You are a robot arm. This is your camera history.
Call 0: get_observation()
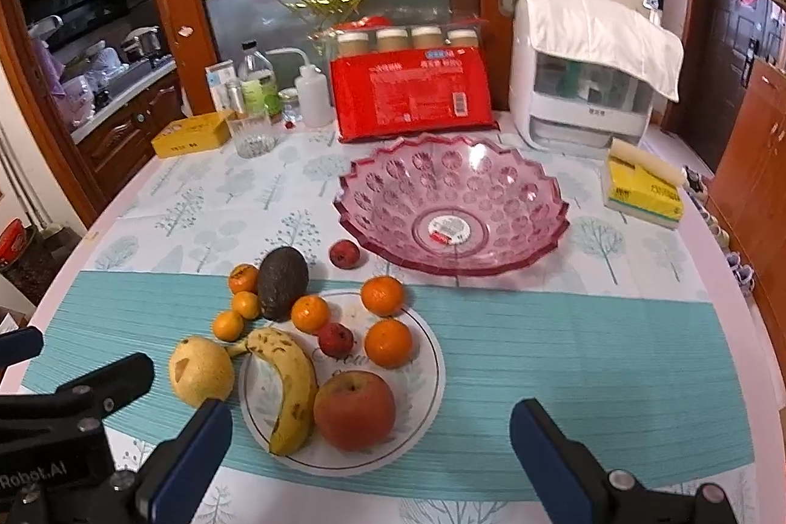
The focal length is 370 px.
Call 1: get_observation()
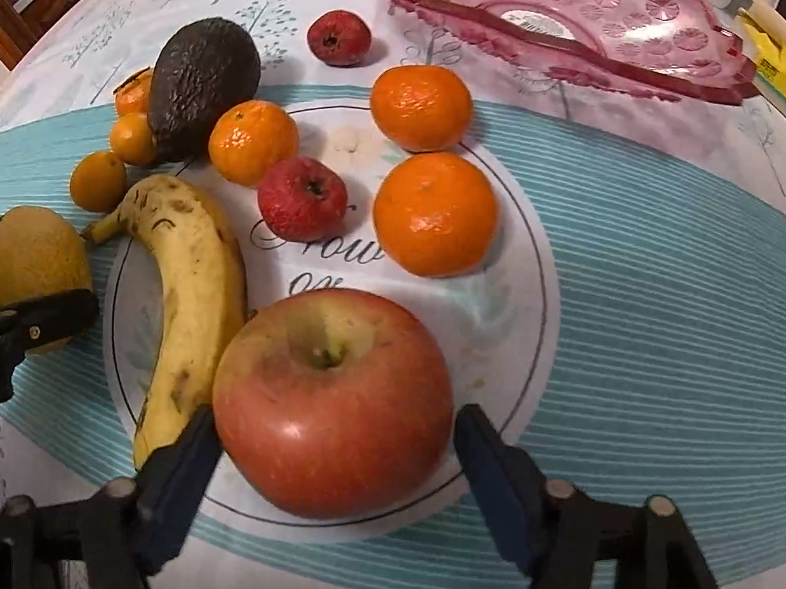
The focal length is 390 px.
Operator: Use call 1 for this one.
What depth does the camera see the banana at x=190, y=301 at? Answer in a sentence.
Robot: Seen from the camera, the banana at x=190, y=301 lies at a depth of 0.13 meters.
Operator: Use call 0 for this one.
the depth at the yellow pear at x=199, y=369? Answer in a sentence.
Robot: In camera coordinates, the yellow pear at x=199, y=369 has a depth of 0.31 meters.
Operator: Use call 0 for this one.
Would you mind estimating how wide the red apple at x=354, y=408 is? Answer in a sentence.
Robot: A gripper closing on the red apple at x=354, y=408 needs an opening of about 0.07 meters.
